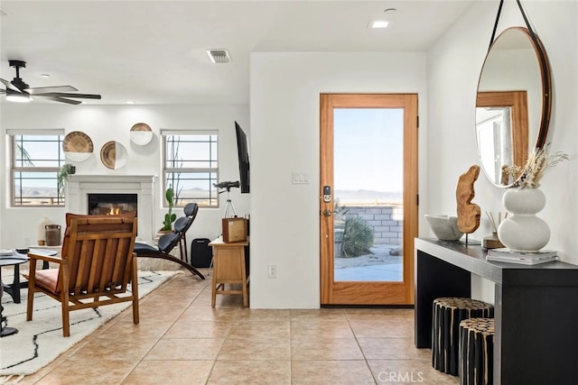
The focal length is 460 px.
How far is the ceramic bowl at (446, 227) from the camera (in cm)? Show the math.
Opposite edges: (425, 215), (462, 236)
Real size: about 27.4 cm
Size in the image = sqrt((462 - 425)^2 + (236 - 215)^2) = 43 px
Distance from the camera = focal length * real size / size in the image = 460 * 27.4 / 43 = 293.1 cm
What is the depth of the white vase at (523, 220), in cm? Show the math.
Opposite edges: (523, 188), (523, 252)
Real size: about 28.7 cm
Size in the image = 252 - 188 = 64 px
Distance from the camera = focal length * real size / size in the image = 460 * 28.7 / 64 = 206.3 cm
